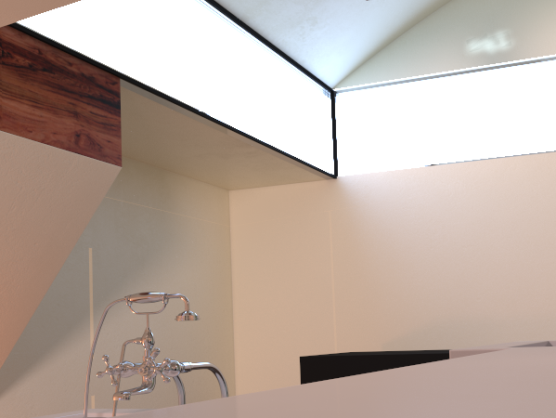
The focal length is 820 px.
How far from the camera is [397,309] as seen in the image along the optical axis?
5.18 m

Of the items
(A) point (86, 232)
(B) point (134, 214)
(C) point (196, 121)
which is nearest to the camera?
(C) point (196, 121)

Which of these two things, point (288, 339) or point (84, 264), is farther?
point (288, 339)

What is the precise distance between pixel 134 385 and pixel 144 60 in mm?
1860

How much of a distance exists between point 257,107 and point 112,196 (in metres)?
0.93

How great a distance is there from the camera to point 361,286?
5.30m

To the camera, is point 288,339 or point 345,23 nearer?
point 345,23

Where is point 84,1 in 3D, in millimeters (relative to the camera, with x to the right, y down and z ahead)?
(-740, -788, 3239)

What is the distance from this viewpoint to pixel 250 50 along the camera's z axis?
4582 mm

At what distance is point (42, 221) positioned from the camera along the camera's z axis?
3.04 metres

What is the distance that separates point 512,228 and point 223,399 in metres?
4.87

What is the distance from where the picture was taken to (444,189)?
517 centimetres

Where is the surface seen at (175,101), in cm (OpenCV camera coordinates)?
(-45, -47, 367)

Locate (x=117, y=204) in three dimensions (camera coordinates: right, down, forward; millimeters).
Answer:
(-881, -20, 4557)

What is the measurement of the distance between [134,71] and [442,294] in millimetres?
2520

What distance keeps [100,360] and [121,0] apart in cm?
184

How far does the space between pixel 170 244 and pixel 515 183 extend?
2130 mm

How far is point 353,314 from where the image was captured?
529 centimetres

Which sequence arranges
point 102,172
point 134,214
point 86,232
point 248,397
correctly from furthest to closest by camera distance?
point 134,214 > point 86,232 > point 102,172 > point 248,397

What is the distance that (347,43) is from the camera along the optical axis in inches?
205

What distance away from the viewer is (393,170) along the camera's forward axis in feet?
17.5

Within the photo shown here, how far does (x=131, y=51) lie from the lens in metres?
3.49

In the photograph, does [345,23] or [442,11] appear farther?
[442,11]
